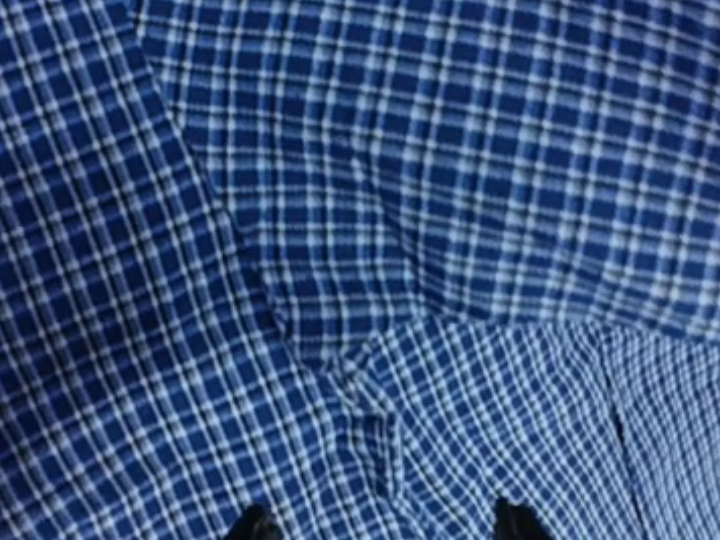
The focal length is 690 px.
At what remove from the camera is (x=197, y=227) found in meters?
0.130

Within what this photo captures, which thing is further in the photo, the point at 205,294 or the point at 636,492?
the point at 636,492

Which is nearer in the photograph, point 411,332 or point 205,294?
point 205,294

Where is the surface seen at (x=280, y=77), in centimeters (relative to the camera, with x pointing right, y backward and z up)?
(-1.4, -11.6, 3.3)

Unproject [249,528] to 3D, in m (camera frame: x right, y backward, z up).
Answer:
(-0.015, -0.088, -0.035)

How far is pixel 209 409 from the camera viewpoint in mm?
135

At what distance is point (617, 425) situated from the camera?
0.677ft

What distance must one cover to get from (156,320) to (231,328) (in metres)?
0.015

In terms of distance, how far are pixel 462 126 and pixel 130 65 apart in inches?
2.48

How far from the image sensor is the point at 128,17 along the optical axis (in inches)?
4.68

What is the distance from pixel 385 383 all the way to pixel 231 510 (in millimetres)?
46

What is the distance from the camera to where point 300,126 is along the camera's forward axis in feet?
0.392

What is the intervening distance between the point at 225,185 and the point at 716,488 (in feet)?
0.739

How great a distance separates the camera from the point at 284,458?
0.143 m

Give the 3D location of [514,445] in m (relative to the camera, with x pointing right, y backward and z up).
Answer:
(0.042, -0.185, -0.050)

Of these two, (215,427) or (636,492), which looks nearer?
(215,427)

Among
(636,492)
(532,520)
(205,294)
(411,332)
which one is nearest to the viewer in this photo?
(532,520)

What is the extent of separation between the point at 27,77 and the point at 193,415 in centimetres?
7.2

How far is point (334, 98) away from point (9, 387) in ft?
0.258

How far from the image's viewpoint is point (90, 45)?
0.382ft

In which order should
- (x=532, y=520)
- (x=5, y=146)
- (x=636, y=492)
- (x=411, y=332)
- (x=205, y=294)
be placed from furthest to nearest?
(x=636, y=492) → (x=411, y=332) → (x=205, y=294) → (x=5, y=146) → (x=532, y=520)

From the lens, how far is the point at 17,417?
11.5 centimetres

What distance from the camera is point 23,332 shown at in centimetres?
11.5
